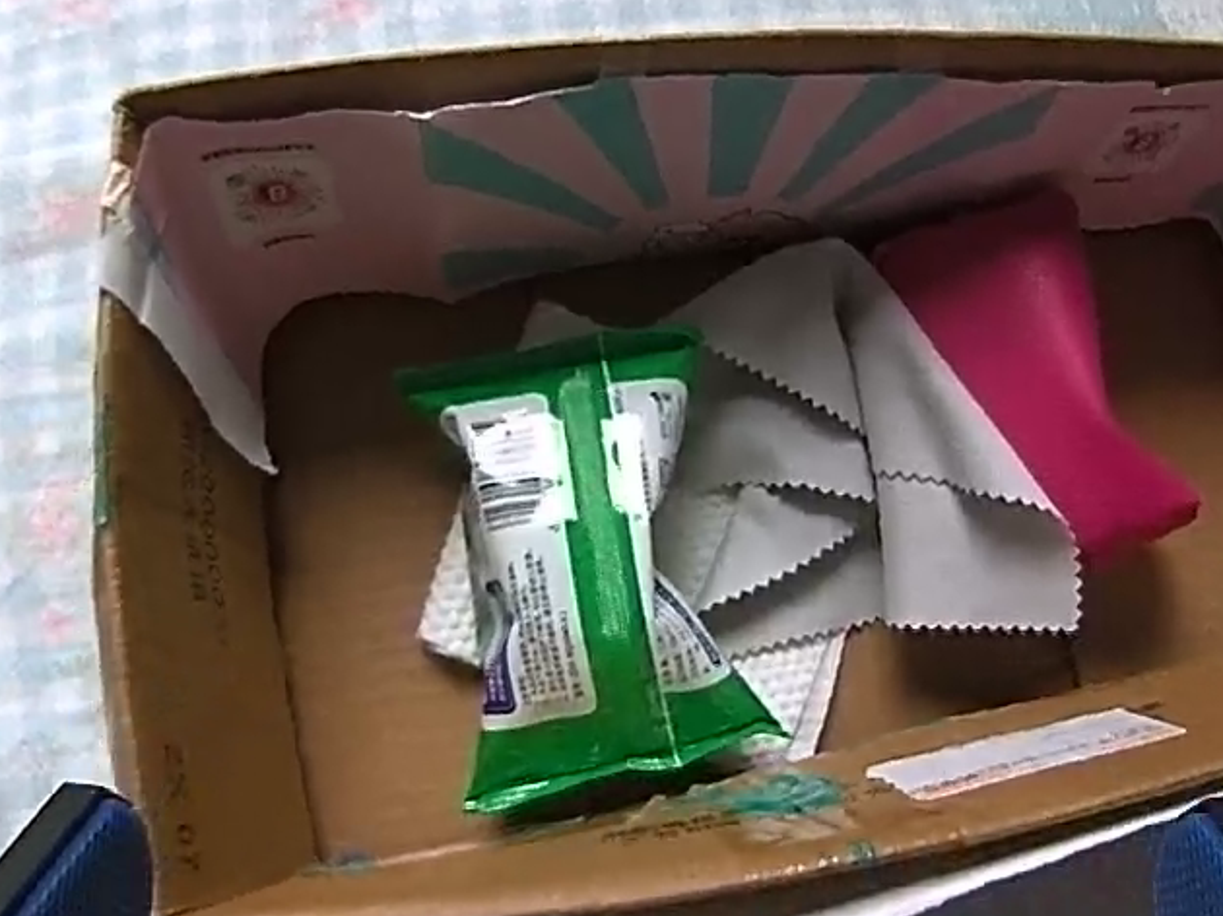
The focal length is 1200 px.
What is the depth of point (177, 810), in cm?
20.6
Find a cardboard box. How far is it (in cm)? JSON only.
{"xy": [286, 740], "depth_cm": 27.5}
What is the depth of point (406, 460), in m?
0.311
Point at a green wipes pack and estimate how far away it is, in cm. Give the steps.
Location: (610, 678)
Endpoints: (537, 346), (624, 772)
Apparent size = √((624 - 537)² + (772 - 346)²) = 435 px
Physical size ≈ 10.4 cm
Distance from the camera = focal length × physical size / apparent size = 1200 × 10.4 / 435 = 28.7 cm
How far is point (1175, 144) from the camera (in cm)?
30.3
